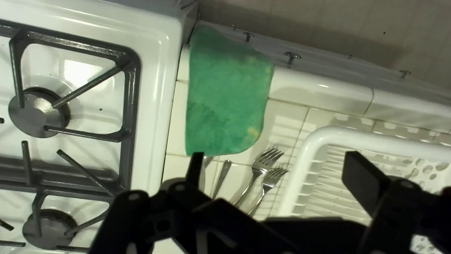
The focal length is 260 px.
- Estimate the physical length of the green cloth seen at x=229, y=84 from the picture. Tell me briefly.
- Roughly 16 centimeters at its longest.
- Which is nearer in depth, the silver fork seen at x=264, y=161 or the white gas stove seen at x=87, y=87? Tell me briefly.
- Closer: the white gas stove
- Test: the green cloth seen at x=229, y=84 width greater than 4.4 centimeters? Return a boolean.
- True
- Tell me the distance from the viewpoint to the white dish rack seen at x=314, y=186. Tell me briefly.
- Depth: 30 centimeters.
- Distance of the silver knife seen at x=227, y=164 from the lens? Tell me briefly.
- 40 centimeters, roughly.
